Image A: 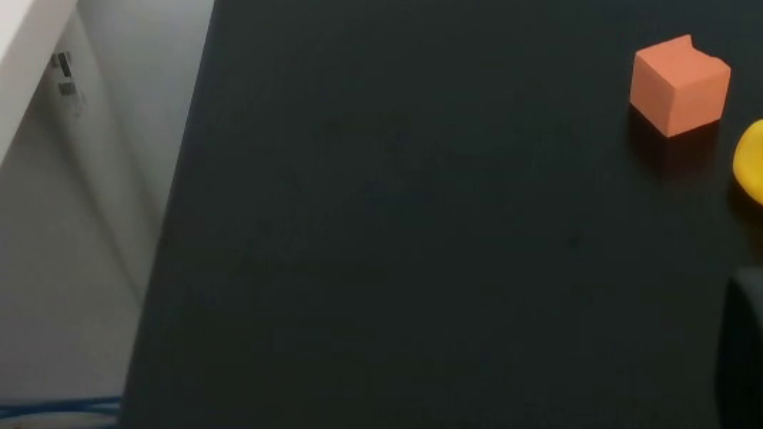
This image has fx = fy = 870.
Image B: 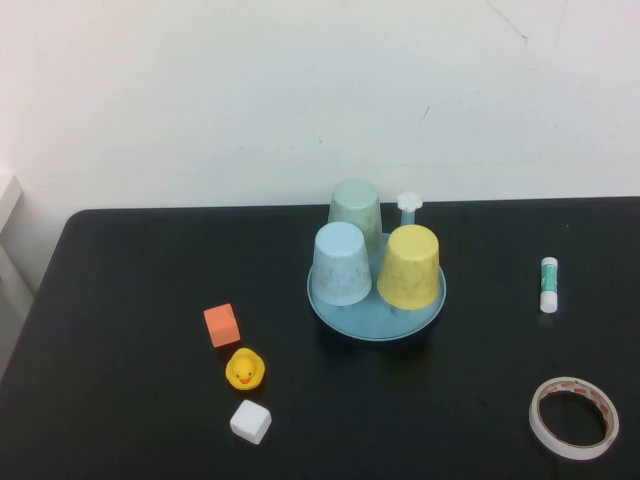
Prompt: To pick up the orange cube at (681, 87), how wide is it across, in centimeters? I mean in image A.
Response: 5.8

